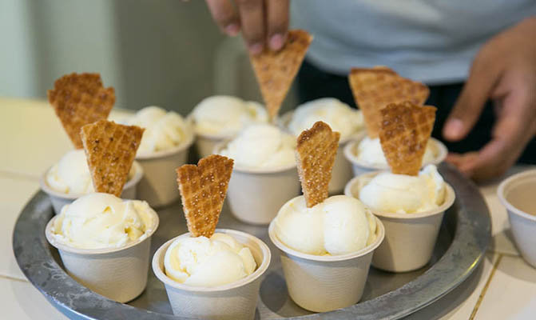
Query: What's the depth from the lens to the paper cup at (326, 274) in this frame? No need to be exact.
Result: 61 cm, roughly.
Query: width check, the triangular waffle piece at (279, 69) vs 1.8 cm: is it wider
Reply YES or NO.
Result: YES
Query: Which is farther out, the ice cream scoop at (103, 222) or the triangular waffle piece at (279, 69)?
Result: I think the triangular waffle piece.
